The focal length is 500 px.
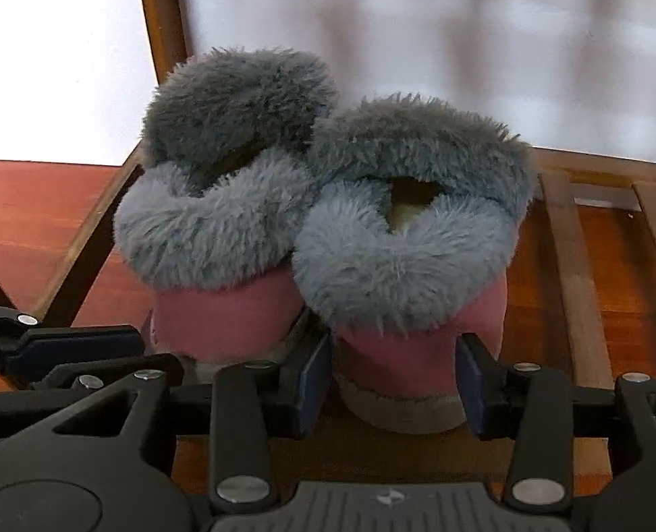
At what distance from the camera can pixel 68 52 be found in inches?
13.60

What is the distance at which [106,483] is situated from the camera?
57mm

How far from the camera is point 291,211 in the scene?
16.2 cm

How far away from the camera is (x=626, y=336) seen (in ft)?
0.881

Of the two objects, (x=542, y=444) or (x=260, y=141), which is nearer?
(x=542, y=444)

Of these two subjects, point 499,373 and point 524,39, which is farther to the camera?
point 524,39

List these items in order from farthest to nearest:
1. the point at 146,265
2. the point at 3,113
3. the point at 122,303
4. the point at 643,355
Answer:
the point at 3,113, the point at 122,303, the point at 643,355, the point at 146,265

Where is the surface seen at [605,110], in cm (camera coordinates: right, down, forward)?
(18.7, -10.4, 29.2)

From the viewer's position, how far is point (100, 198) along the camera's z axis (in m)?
0.261

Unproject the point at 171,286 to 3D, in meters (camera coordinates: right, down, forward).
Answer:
(-0.053, 0.008, 0.164)

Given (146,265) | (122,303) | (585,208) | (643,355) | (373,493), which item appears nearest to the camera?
(373,493)

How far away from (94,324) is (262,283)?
7.47 inches

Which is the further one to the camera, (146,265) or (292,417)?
(146,265)

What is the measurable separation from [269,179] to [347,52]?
18.3cm

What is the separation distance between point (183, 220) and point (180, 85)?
0.066 m

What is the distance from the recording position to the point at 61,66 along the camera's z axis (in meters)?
0.355

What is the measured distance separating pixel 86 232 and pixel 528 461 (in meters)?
0.243

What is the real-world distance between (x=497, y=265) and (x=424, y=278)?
28 millimetres

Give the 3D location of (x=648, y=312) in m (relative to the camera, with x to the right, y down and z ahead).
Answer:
(0.206, 0.035, 0.278)

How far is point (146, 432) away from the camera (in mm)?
74

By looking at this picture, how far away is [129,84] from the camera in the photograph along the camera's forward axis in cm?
35.8

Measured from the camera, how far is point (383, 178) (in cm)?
16.3

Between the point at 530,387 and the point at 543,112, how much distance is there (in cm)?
27.3
